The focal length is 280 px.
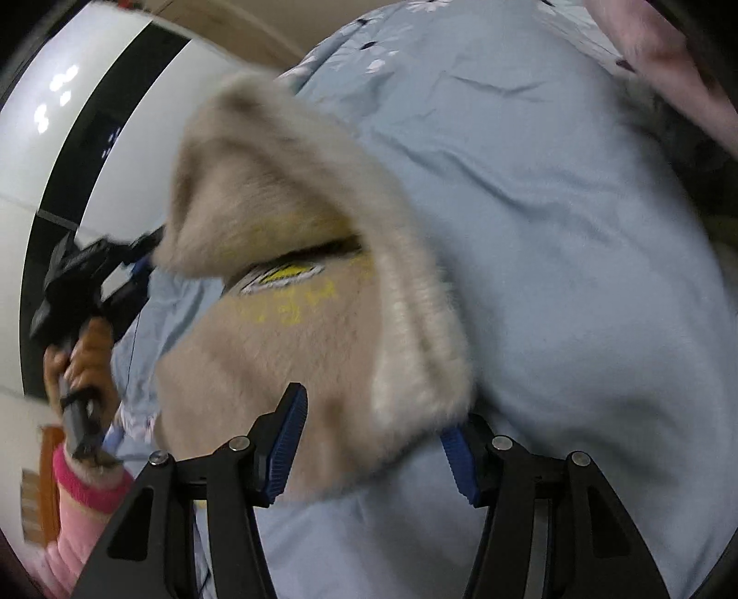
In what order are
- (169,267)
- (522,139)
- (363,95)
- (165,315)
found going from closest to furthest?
(522,139) < (169,267) < (363,95) < (165,315)

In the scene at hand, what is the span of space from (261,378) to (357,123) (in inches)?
10.30

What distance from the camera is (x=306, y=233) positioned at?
14.6 cm

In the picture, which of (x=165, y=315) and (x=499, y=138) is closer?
(x=499, y=138)

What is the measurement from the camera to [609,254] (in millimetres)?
80

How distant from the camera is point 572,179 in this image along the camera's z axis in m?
0.095

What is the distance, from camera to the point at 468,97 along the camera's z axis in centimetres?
15.1

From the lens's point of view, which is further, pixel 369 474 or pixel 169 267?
pixel 169 267

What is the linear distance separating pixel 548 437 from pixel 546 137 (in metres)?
0.146

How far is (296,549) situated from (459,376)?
0.140 m

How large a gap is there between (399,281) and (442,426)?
5.3cm

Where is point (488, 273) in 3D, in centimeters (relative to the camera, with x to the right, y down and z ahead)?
(5.3, -1.9, 11.7)

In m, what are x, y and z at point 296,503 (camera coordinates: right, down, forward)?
(-0.041, 0.106, 0.131)

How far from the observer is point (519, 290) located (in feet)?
0.347

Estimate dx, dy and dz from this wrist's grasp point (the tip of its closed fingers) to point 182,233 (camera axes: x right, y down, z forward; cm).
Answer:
(-13.3, -9.5, 3.5)

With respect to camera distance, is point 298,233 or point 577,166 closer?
point 577,166

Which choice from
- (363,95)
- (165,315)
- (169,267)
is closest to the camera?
(169,267)

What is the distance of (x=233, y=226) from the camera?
146 millimetres

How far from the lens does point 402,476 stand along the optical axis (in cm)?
11.0

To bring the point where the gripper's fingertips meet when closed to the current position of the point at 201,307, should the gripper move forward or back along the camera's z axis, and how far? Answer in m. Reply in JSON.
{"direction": "forward", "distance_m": 0.363}

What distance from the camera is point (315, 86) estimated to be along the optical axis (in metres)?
0.493

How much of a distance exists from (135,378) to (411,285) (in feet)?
2.504

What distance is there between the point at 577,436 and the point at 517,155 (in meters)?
0.137

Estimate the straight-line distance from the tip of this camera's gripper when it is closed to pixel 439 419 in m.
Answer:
0.047

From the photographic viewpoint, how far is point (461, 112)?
0.503 feet

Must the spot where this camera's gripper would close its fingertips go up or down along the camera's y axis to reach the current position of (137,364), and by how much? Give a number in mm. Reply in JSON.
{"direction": "down", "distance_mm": 81}

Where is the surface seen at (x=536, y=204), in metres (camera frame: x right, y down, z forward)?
(0.078, -0.052, 0.108)
